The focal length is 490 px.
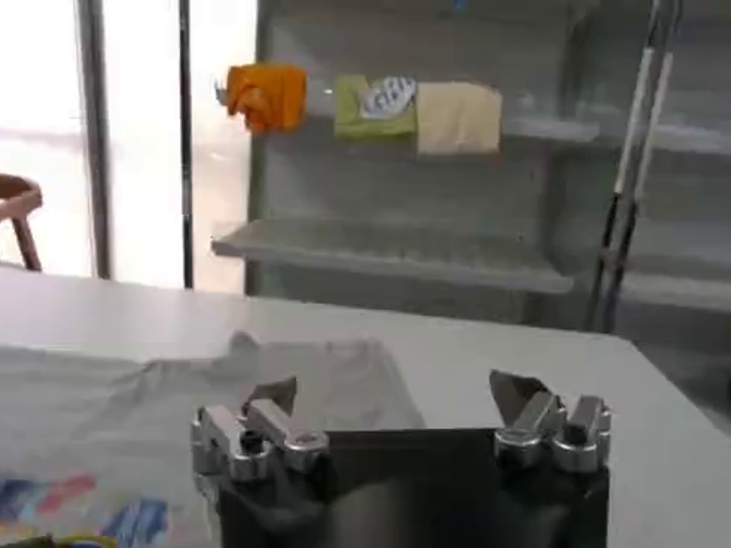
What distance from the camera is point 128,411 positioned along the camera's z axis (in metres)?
0.419

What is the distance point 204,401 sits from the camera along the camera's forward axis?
0.443 m

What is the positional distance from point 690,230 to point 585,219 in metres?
0.509

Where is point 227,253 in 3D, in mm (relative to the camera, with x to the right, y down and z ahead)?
(-346, -50, 1252)

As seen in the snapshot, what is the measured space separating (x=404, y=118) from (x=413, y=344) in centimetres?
68.6

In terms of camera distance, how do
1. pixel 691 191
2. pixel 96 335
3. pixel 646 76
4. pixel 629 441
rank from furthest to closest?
1. pixel 691 191
2. pixel 646 76
3. pixel 96 335
4. pixel 629 441

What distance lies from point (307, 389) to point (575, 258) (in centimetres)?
94.9

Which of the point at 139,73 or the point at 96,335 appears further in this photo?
the point at 139,73

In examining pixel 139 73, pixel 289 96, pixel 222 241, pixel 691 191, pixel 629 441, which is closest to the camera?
pixel 629 441

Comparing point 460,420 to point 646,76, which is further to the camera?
point 646,76

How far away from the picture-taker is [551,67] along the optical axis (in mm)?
1431

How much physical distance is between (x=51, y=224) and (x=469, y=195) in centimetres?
166.4

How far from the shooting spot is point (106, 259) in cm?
200.3

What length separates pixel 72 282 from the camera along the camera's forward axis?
28.12 inches

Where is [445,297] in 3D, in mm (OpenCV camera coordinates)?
(258, 74, 1572)

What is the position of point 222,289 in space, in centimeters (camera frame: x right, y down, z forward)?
(-53.8, 6.0, 188.4)

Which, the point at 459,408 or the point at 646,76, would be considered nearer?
the point at 459,408

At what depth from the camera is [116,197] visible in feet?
6.358

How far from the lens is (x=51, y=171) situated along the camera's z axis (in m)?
1.968

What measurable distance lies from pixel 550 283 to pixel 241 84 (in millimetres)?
872

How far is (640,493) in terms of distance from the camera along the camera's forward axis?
0.362 meters

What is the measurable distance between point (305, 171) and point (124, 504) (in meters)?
1.330

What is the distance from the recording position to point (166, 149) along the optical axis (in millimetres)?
1853
